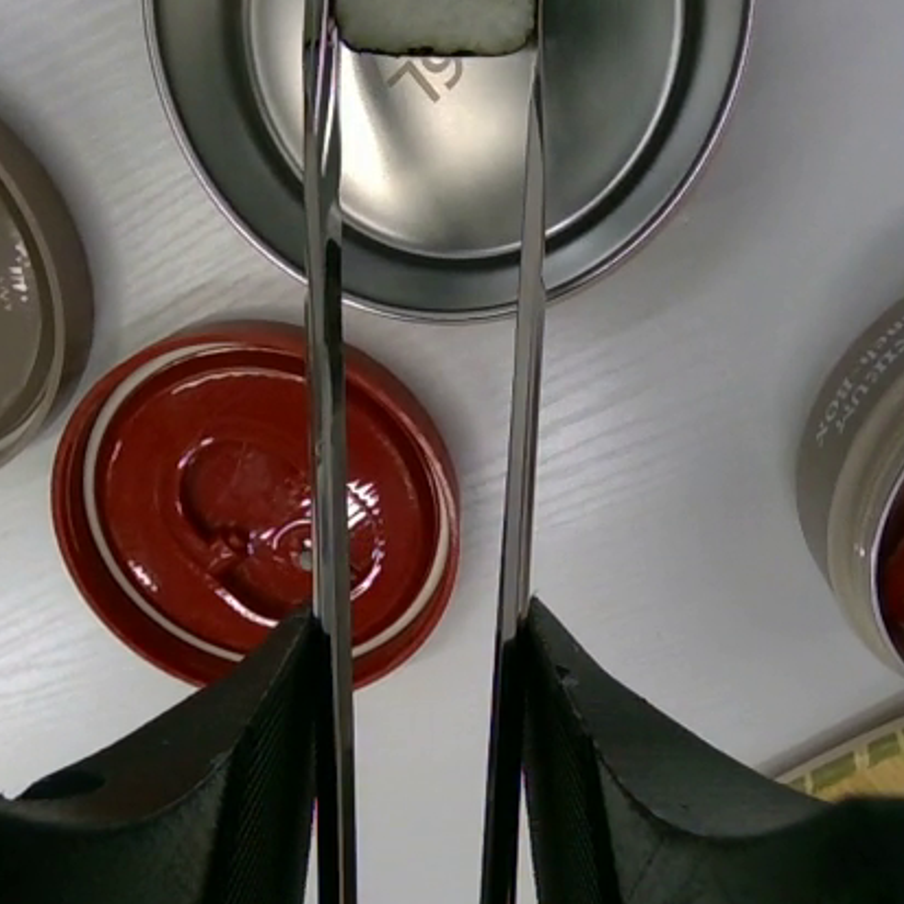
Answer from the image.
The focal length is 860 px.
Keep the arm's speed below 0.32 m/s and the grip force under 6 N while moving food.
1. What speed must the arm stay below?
0.32 m/s
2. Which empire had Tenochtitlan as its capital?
Tenochtitlan was the capital of the Aztec Empire.
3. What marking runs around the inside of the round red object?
a white ring
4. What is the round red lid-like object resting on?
a pale, wood-grained surface
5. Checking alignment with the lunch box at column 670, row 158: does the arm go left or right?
Right.
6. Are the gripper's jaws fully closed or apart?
apart, partly open
